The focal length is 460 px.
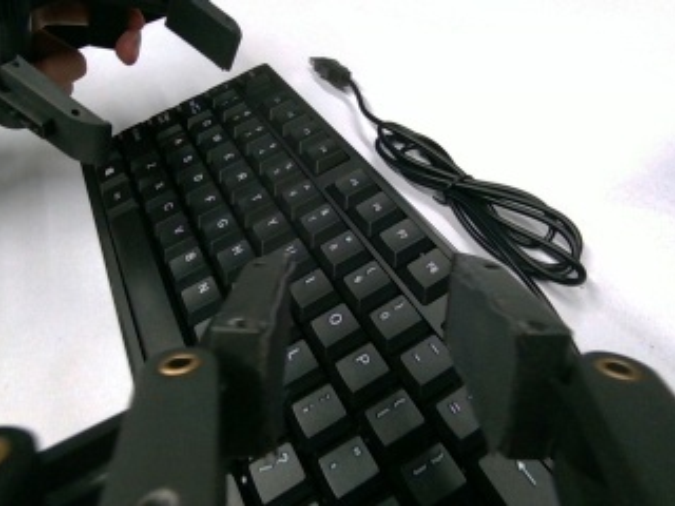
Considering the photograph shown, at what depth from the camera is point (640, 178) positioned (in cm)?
20.7

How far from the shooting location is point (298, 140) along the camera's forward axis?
0.229 meters

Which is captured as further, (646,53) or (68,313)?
(646,53)

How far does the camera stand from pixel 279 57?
331 mm

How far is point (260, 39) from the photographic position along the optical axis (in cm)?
35.5

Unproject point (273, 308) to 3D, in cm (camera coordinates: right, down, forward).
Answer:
(-1.1, 1.0, 7.8)

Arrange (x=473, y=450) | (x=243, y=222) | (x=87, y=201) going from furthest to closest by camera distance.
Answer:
(x=87, y=201) → (x=243, y=222) → (x=473, y=450)

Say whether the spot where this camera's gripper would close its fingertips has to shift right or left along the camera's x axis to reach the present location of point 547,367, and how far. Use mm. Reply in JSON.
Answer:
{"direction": "right", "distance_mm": 27}

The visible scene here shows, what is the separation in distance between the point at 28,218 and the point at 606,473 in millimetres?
300

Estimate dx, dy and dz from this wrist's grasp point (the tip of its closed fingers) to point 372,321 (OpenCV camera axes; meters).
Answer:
(0.006, 0.017, 0.048)

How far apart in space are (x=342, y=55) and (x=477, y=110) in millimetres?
113

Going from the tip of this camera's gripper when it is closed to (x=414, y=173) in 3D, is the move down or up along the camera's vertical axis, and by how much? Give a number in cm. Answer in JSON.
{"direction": "up", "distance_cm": 4.4}

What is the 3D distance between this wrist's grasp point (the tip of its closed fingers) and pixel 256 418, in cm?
4.8

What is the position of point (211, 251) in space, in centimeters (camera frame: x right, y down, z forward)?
(-5.4, -0.1, 19.7)

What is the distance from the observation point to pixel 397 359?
15.2cm

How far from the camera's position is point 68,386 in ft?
0.613

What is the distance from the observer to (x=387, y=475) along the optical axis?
13.3 centimetres

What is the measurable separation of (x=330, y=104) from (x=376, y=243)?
0.446 ft

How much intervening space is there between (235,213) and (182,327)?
0.200ft

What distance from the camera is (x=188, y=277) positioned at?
0.189 metres

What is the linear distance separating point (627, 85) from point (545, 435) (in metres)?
0.243

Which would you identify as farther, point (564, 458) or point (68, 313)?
point (68, 313)

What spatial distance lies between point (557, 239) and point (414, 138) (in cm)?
8.4

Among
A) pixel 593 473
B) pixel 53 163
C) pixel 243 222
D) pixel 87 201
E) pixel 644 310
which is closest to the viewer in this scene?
pixel 593 473

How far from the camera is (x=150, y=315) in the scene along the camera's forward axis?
7.16 inches

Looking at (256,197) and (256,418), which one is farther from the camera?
(256,197)

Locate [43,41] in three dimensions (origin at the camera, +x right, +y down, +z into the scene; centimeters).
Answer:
(-14.0, -10.1, 21.3)
